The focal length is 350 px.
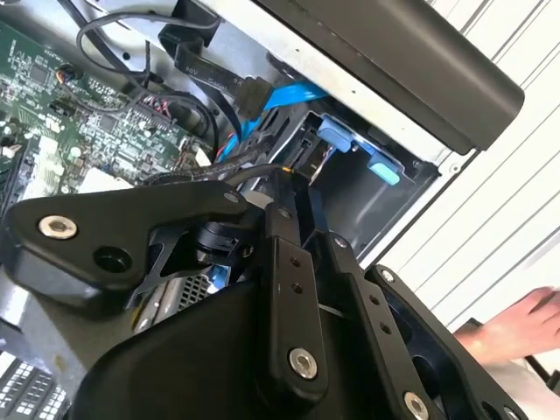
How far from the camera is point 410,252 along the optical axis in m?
0.384

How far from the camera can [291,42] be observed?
0.132 metres

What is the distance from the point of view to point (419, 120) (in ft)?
0.482

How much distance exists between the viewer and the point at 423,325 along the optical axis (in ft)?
0.323

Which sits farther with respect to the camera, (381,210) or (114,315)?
(381,210)

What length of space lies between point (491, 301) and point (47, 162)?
51.3 cm

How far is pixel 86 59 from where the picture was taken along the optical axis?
0.275m

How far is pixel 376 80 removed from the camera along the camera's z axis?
5.46 inches

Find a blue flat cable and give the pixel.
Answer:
(280,97)

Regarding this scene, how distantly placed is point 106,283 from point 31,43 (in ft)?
0.937

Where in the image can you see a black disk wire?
(250,172)

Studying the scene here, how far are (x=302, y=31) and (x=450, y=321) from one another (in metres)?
0.431

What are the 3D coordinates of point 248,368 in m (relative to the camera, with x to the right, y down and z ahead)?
(-0.006, 0.032, 0.068)

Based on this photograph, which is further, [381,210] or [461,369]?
[381,210]

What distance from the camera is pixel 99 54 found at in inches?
10.81

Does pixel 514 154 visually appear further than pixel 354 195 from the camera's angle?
Yes

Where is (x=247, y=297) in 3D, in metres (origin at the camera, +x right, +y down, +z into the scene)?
(-0.008, 0.022, 0.086)

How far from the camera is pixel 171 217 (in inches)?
3.59

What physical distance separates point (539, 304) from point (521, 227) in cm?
28.4
